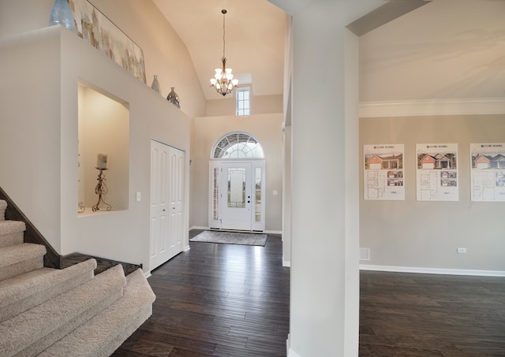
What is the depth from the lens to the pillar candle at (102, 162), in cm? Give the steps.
Edges: (101, 153), (101, 169)
Actual span across the view ≈ 21.3 cm
Span in pixels = 169 − 153 = 16 px
Focal length ≈ 190 px
Depth = focal length × actual span / span in pixels = 190 × 21.3 / 16 = 252.9 cm
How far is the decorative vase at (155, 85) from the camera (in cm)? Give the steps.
Edges: (155, 74), (158, 93)
Actual span across the view ≈ 34.8 cm
Span in pixels = √((158 − 155)² + (93 − 74)²) = 19 px
Depth = focal length × actual span / span in pixels = 190 × 34.8 / 19 = 348.0 cm
